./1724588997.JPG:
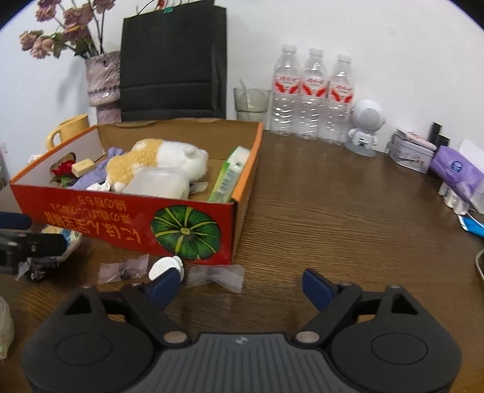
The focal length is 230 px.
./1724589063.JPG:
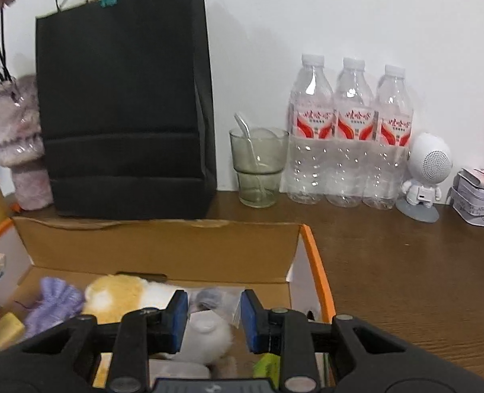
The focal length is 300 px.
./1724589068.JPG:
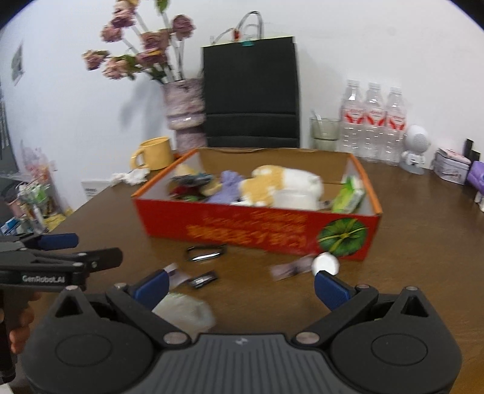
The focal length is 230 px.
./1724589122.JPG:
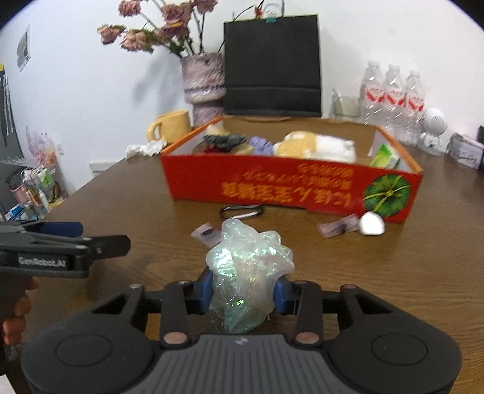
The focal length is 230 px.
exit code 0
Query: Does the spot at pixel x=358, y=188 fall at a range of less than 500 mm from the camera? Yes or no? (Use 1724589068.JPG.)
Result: yes
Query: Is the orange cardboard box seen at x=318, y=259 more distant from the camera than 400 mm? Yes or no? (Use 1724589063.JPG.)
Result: no
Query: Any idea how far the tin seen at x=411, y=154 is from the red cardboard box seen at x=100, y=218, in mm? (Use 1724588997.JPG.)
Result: 614 mm
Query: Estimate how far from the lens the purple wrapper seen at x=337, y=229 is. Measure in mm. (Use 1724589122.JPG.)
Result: 227 mm
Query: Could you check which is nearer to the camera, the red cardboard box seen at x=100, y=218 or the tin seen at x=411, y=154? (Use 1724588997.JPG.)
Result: the red cardboard box
